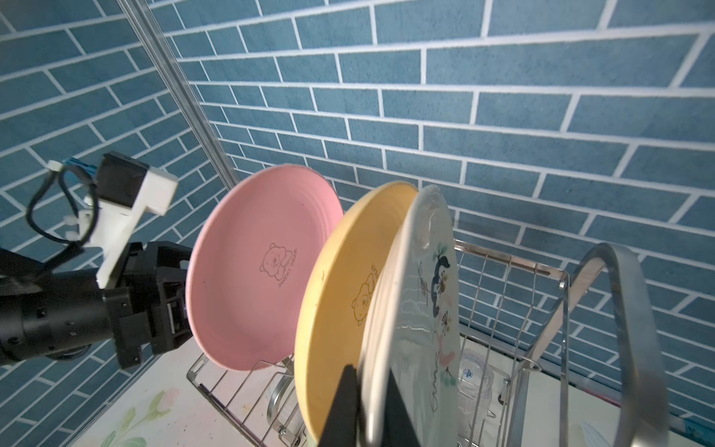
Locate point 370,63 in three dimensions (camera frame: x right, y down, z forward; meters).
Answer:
(0.009, -0.208, 0.327)

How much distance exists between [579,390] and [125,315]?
676 mm

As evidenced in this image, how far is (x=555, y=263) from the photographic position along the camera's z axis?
36.8 cm

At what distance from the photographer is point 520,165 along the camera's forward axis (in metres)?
0.310

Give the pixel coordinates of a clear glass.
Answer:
[474, 371]

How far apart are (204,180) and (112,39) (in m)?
0.291

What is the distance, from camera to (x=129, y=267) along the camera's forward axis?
0.200 metres

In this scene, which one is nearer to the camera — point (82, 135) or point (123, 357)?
point (123, 357)

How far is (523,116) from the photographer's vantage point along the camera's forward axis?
0.277m

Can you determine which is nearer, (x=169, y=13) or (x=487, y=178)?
(x=487, y=178)

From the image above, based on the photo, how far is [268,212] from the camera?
0.253 metres

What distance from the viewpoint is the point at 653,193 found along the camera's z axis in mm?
260

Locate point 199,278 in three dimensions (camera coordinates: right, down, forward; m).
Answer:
(-0.125, 0.031, 0.191)

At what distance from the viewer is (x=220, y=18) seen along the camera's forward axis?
40.9 cm

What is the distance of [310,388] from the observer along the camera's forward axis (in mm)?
129

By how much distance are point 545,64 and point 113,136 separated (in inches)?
28.53

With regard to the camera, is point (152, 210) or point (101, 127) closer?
point (152, 210)

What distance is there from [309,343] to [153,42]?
68.0 cm
